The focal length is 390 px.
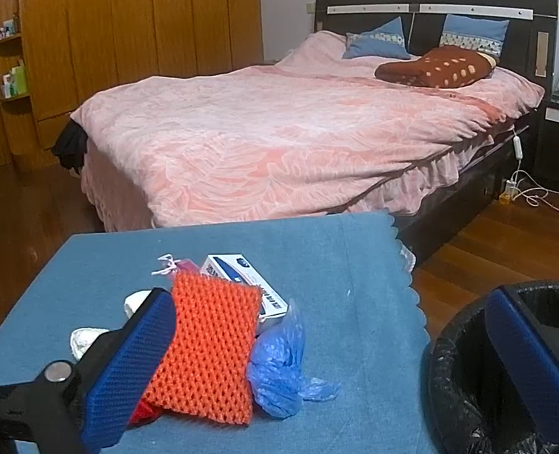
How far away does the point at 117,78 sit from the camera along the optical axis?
9.291 feet

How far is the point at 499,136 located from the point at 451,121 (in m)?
0.450

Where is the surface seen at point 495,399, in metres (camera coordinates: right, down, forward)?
(0.257, 0.226, 0.390)

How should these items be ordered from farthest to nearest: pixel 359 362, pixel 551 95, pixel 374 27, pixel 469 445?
pixel 374 27 > pixel 551 95 > pixel 359 362 > pixel 469 445

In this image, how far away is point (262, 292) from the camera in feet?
1.280

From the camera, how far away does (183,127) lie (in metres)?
1.045

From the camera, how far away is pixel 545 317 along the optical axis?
15.58 inches

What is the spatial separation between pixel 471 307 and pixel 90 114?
1635 mm

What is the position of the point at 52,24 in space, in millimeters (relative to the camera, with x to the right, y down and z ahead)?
(-1833, -1465, 2300)

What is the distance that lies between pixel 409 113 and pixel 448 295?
612 millimetres

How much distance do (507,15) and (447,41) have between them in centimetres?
40.4

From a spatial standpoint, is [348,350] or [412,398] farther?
[348,350]

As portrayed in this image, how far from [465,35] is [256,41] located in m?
2.287

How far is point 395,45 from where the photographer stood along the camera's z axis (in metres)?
2.139

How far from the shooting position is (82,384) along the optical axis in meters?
0.074

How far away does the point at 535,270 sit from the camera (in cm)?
114.7

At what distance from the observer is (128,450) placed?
0.304 m

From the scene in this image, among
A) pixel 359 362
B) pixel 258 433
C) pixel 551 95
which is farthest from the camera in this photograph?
pixel 551 95

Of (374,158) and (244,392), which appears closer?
(244,392)

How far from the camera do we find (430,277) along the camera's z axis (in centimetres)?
122.0

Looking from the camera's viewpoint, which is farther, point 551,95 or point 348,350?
point 551,95

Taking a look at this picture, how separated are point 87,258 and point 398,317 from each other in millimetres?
504

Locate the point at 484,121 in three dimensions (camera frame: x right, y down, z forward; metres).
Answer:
(0.764, -0.383, 1.253)
